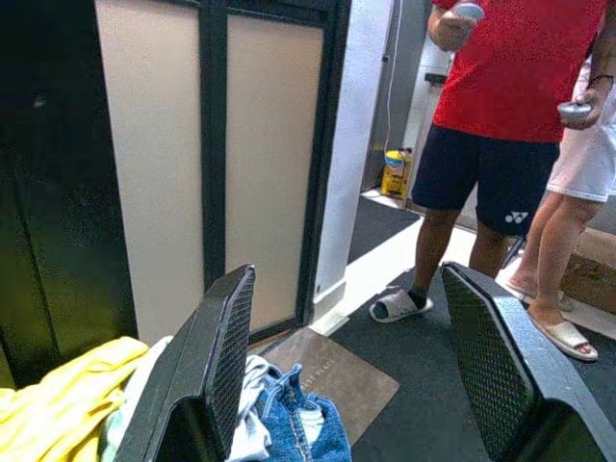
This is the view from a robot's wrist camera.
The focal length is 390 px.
**Need to know if point [52, 151] is further from the camera than point [295, 54]. (Y/N)**
N.

**depth from camera for the frosted door panels at [260, 144]
Tell me briefly.**
Maybe 93 centimeters.

**Depth-wise, point [290, 361] or point [90, 87]: which comes first? Tell me briefly.**
The closer one is point [90, 87].

**Can you estimate how far the frosted door panels at [260, 144] is from point [235, 77]? Tell me briefly.**
Just about 17 centimeters.

**Less than 45 centimeters from the camera: is that where point [235, 77] is? (Y/N)**
N.

**Tell me the distance between point [499, 390] and point [290, 361]. Tell me briefly.**
About 115 centimeters apart.

**Measure point [295, 54] to point [52, 151], straight line. Tell me briefly.**
That's roughly 68 centimeters.

**At what distance from the camera does point [499, 390] appear? Tell me briefly.**
8 centimeters from the camera.

